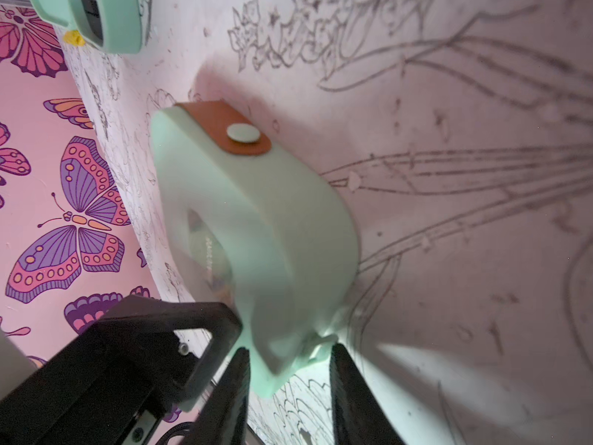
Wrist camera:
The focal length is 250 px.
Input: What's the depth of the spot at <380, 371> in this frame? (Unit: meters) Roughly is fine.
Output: 0.09 m
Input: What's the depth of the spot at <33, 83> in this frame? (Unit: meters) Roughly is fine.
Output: 0.45 m
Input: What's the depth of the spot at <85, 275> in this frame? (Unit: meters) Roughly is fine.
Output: 0.48 m
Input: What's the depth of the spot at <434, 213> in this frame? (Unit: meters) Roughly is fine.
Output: 0.06 m
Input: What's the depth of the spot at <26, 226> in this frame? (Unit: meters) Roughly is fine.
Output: 0.44 m
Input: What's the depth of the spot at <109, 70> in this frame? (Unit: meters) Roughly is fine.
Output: 0.24 m
